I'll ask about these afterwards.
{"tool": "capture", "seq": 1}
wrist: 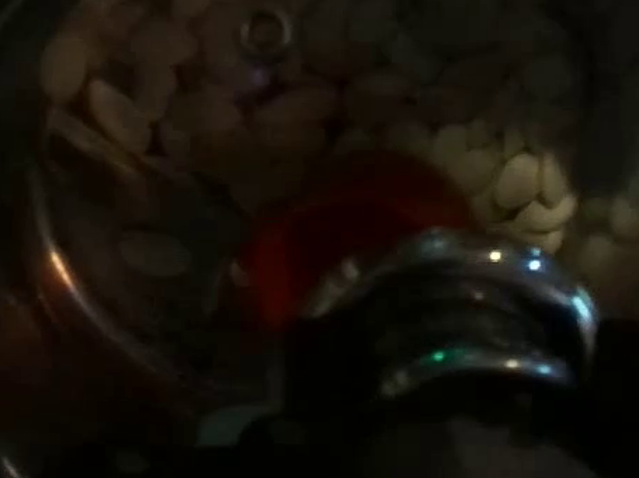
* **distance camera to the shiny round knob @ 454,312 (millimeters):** 161
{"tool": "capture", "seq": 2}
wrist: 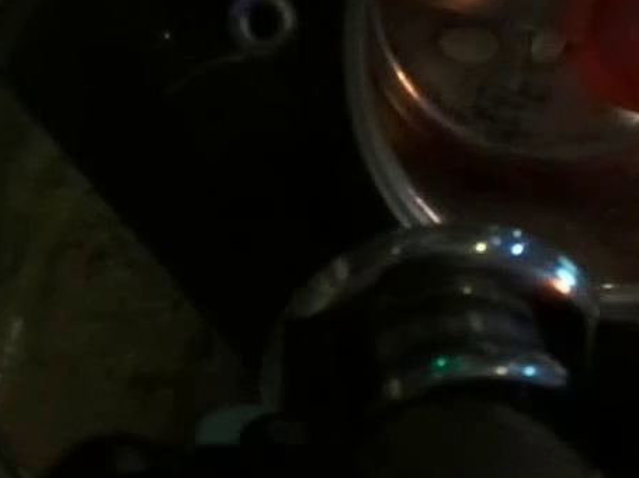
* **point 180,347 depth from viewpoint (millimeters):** 499
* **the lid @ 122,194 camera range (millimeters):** 446
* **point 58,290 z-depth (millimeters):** 478
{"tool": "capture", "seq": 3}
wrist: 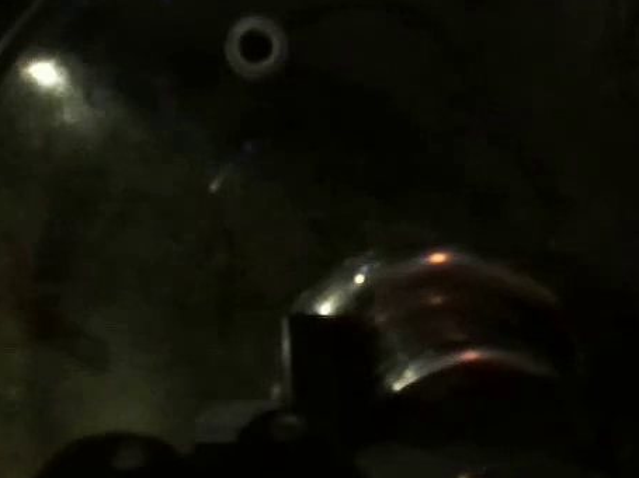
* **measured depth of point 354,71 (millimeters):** 201
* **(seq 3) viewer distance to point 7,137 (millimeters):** 200
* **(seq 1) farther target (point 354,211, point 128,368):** point 128,368
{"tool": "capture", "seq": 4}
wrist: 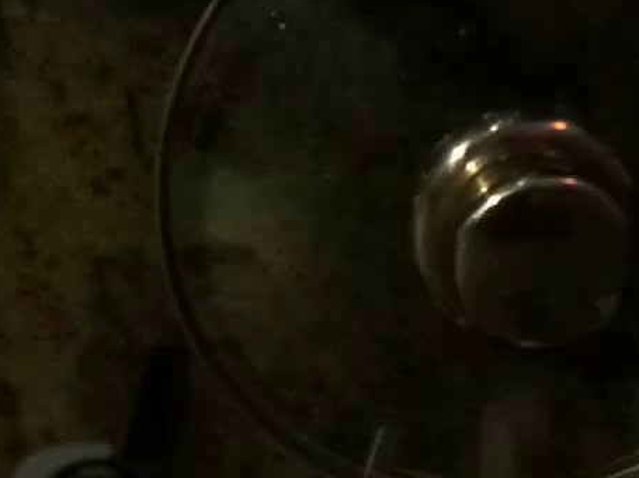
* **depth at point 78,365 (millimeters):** 308
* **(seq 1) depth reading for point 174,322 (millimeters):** 300
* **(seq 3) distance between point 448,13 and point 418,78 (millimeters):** 13
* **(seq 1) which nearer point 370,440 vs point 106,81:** point 370,440
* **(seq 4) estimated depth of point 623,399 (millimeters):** 311
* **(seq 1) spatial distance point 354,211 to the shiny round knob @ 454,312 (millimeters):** 97
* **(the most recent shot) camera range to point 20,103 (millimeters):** 286
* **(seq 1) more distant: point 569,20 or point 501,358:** point 569,20
